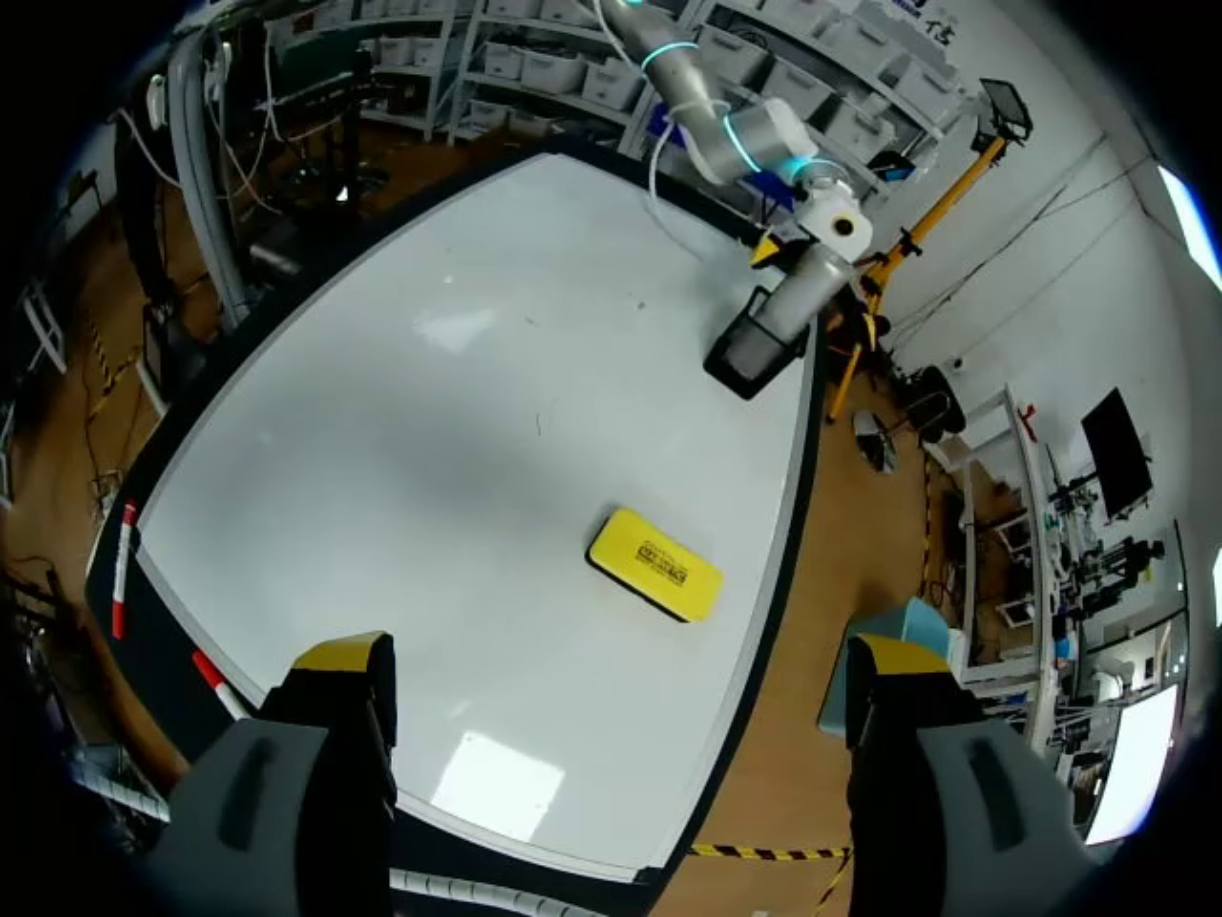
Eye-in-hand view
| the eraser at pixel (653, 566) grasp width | 5 centimetres. |
